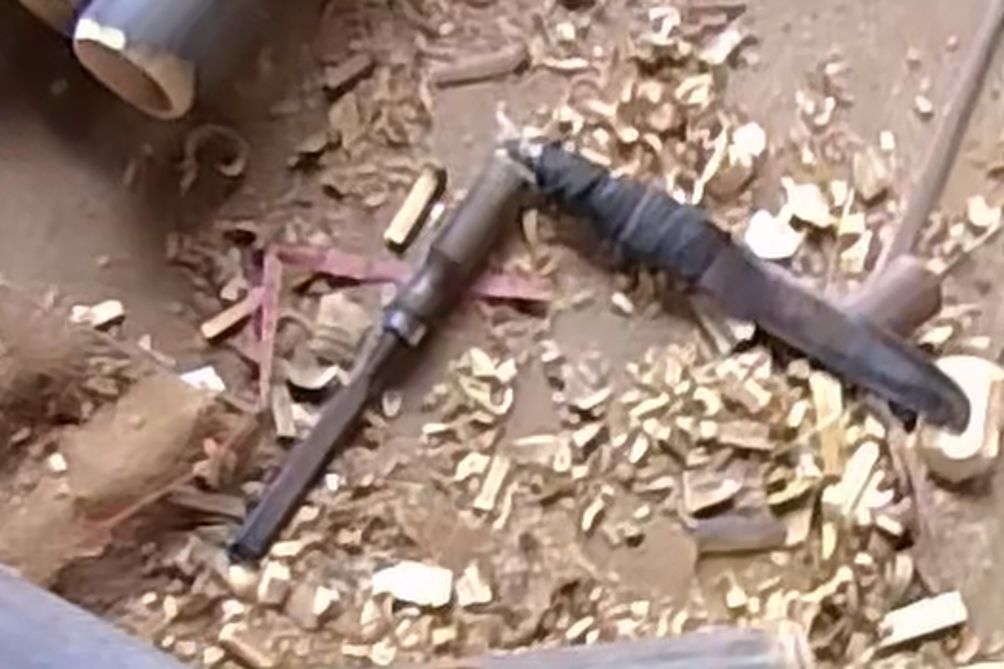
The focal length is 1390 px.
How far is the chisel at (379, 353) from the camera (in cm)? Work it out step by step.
Endpoints: (524, 159), (240, 563)
True size ≈ 25.1 cm
Size in pixels = √((524 - 240)² + (563 - 159)²) = 494 px
Distance = focal length · true size / size in pixels = 1390 · 25.1 / 494 = 70.6 cm
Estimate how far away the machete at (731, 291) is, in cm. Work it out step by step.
Endpoints: (526, 160), (968, 411)
True size ≈ 26.6 cm
Size in pixels = √((968 - 526)² + (411 - 160)²) = 508 px
Distance = focal length · true size / size in pixels = 1390 · 26.6 / 508 = 72.8 cm
